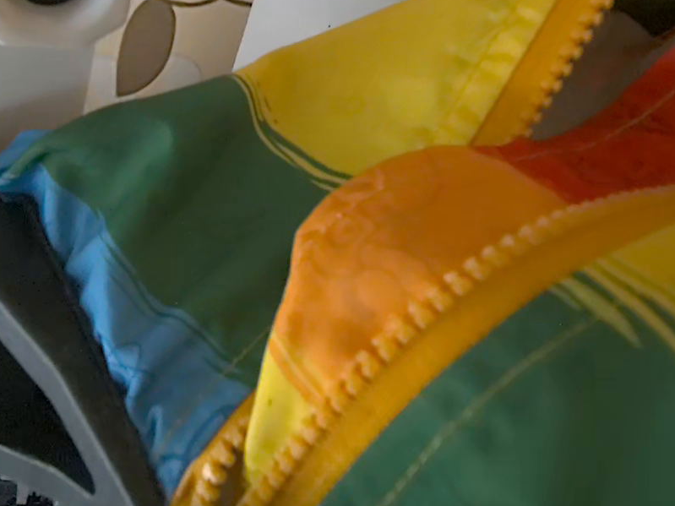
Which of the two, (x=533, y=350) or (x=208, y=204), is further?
(x=208, y=204)

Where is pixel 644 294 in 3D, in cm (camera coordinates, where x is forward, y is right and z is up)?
(9.5, 4.2, -0.6)

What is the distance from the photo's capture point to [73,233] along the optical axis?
0.12m

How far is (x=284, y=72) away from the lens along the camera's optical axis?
14.6cm

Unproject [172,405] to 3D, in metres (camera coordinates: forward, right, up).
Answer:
(0.108, -0.033, -0.028)

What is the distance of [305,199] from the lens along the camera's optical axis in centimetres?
13.1

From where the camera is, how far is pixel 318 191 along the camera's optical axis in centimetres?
13.3

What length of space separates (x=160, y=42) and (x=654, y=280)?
628 millimetres

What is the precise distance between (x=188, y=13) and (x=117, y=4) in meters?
0.56

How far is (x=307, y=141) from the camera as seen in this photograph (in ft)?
0.45

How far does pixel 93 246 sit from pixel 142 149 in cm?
2.4

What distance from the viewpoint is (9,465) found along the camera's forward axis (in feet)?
0.43

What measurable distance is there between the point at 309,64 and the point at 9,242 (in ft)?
0.28

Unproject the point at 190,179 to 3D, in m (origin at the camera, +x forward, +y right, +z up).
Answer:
(0.128, -0.035, 0.016)

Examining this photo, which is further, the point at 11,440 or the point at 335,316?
the point at 11,440

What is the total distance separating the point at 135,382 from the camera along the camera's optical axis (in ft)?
0.36

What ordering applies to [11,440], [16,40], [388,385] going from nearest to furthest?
1. [388,385]
2. [16,40]
3. [11,440]

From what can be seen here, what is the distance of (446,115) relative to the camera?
5.23 inches

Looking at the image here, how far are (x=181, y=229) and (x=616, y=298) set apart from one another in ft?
0.27

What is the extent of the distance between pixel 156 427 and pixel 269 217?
50 mm

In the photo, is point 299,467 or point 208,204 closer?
point 299,467

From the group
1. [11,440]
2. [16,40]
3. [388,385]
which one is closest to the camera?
[388,385]

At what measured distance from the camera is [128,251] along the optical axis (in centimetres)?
11.8
